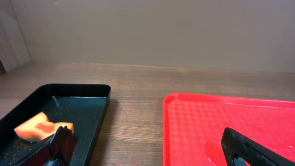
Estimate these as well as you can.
The distance between the lens and the red tray at (221, 110) is 14.9 inches.
With respect to the fingers, the red tray at (221, 110) is located on the right.
